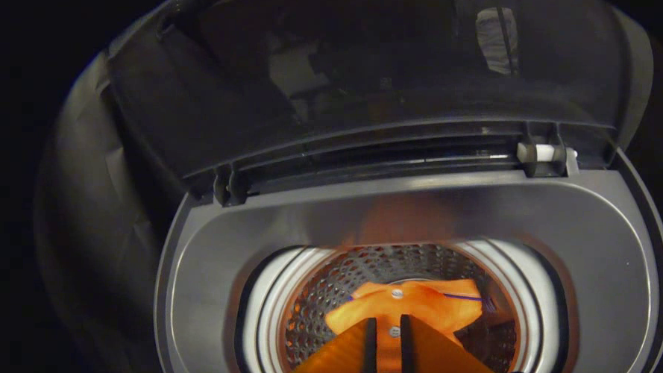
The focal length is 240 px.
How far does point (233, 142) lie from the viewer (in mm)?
158

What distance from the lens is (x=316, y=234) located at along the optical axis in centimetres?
18.2

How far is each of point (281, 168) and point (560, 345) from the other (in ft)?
0.770

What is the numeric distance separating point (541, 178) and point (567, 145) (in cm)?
3.4

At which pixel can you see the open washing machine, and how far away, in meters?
[596,245], 0.072 meters

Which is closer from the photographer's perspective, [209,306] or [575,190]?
[575,190]

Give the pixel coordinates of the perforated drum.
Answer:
[327,298]

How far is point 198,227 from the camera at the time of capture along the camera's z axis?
0.192m

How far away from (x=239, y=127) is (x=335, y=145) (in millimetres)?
65

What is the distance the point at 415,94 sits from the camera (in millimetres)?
107

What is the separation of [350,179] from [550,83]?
13.2cm

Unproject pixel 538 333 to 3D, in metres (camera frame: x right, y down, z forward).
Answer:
(0.131, 0.106, 0.086)

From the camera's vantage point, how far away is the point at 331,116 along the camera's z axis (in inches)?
5.06

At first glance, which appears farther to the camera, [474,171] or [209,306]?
[209,306]

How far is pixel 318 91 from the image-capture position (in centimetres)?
11.9

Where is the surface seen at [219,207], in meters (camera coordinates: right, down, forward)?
(-0.095, 0.016, 0.191)

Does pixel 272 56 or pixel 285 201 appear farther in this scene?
pixel 285 201

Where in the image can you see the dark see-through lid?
(365, 74)

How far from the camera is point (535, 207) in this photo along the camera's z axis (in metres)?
0.106

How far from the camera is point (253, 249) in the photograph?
21.2cm
